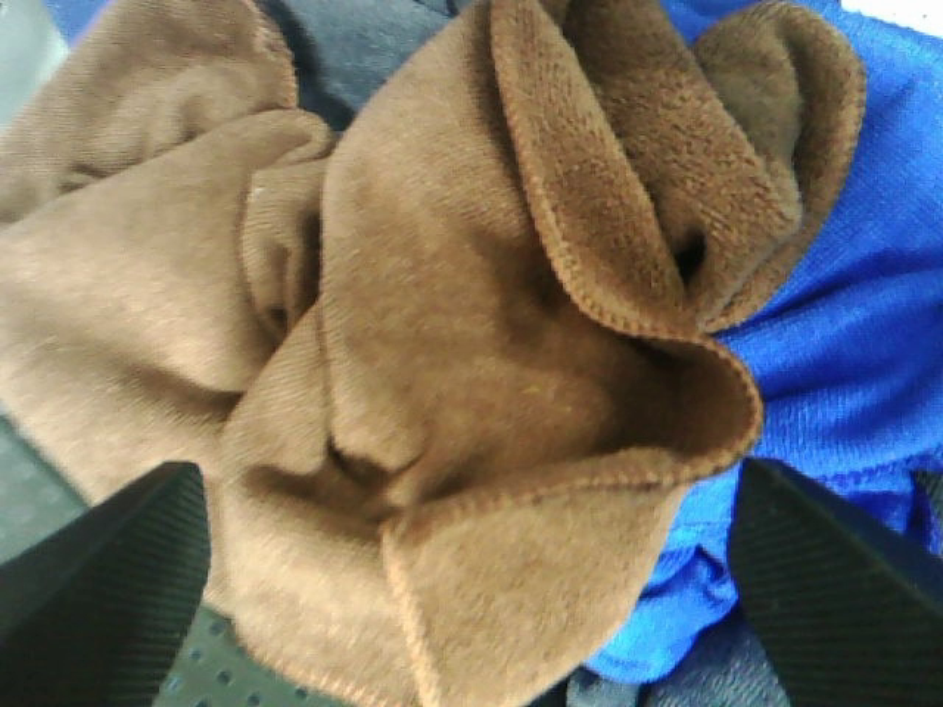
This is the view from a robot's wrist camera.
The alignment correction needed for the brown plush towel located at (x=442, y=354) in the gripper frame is 0.5 centimeters left and 0.7 centimeters up.
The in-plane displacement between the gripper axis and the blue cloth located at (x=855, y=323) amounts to 8.4 centimeters right and 1.6 centimeters up.
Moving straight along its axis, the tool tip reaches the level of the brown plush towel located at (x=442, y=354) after 5.1 centimeters.
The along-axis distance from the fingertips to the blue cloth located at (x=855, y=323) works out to 4.5 centimeters.
